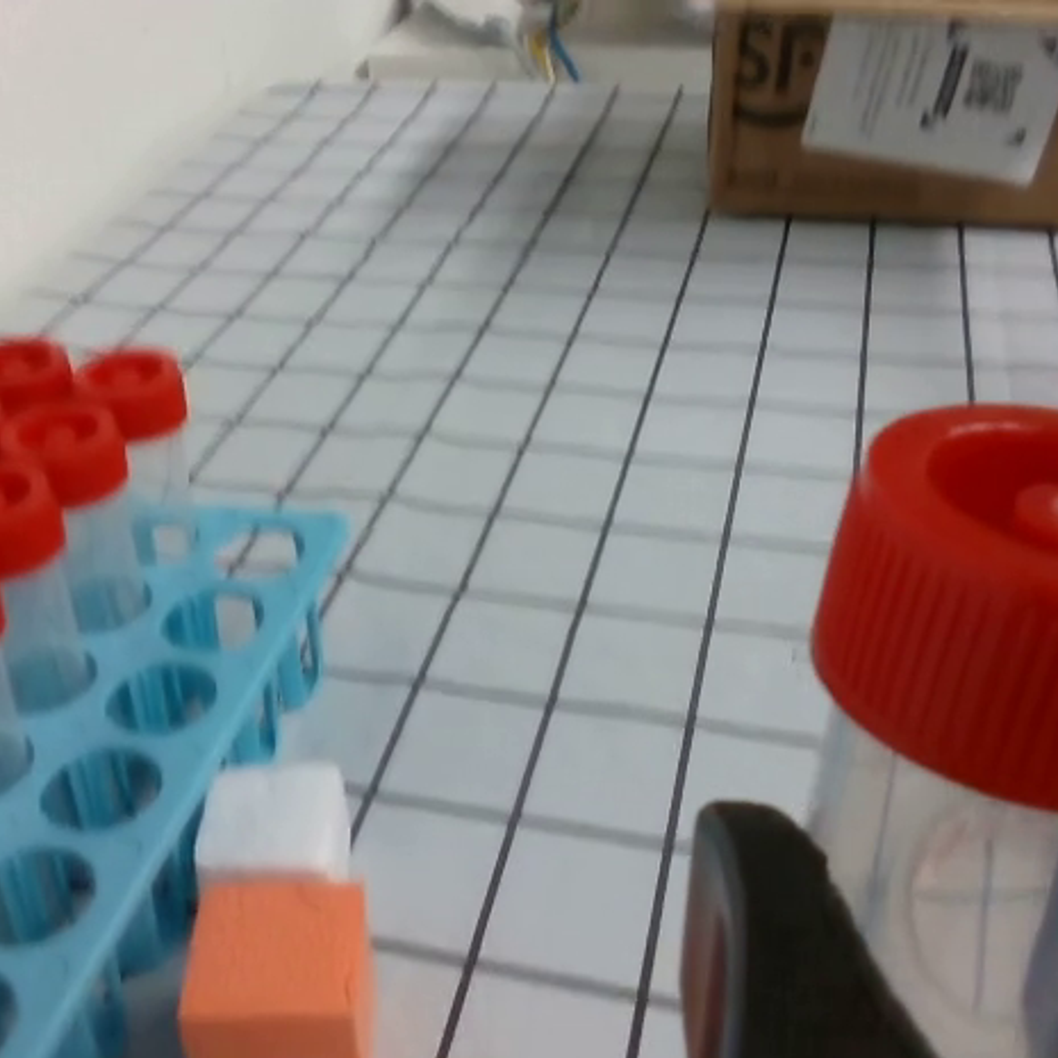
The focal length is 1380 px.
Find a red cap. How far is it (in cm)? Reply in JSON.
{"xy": [970, 620], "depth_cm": 9.6}
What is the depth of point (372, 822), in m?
0.37
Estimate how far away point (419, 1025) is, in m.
0.31
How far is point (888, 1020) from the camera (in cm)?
8.0
